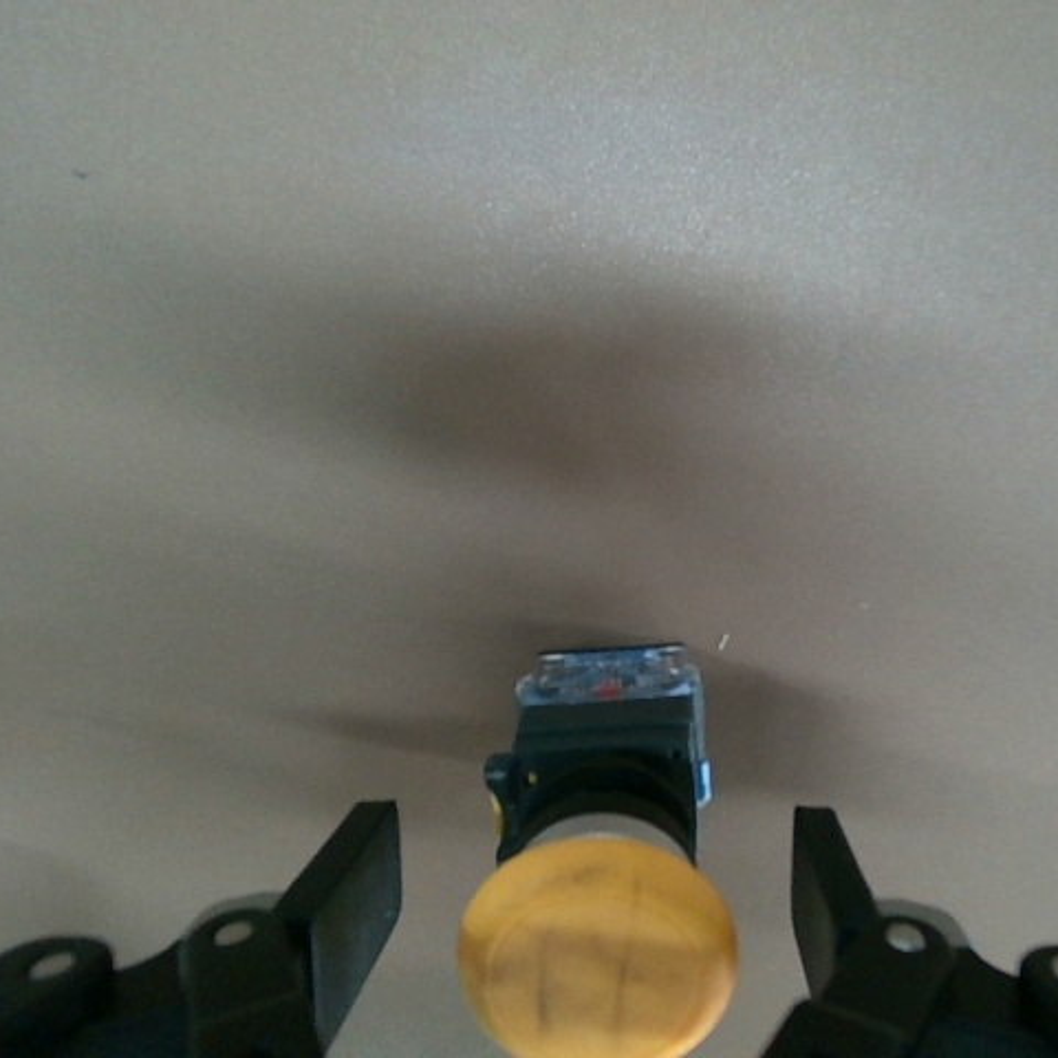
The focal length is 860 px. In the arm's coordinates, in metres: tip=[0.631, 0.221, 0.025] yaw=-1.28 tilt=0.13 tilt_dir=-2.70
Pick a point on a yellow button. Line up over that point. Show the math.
Yellow button: pixel (598, 951)
Where the gripper would land: (601, 842)
Offset right in the image: about 0.001 m
Offset up in the image: about 0.015 m, after correcting for the viewing angle (in raw pixels, the point is below the landing spot)
Image right, in the arm's axes = (cos(yaw), sin(yaw)) = (cos(-1.28), sin(-1.28)) = (0.287, -0.958)
Image up, in the arm's axes = (-sin(yaw), cos(yaw)) = (0.958, 0.287)
Move = offset right * image right + offset up * image up = 0.001 * (0.287, -0.958) + 0.015 * (0.958, 0.287) = (0.015, 0.003) m
New position = tip + move = (0.631, 0.221) + (0.015, 0.003) = (0.646, 0.224) m
Length of the move = sqrt(0.015^2 + 0.003^2) = 0.015 m
Lined up before the move (within 0.02 m)? 0.015 < 0.02, so yes
